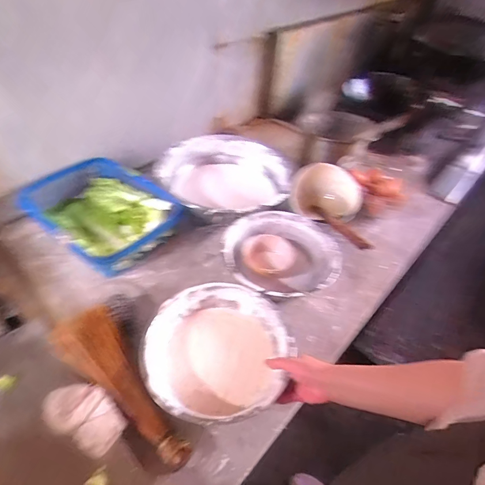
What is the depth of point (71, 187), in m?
0.777
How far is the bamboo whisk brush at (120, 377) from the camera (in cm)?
55.1
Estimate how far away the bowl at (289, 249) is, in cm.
76.9
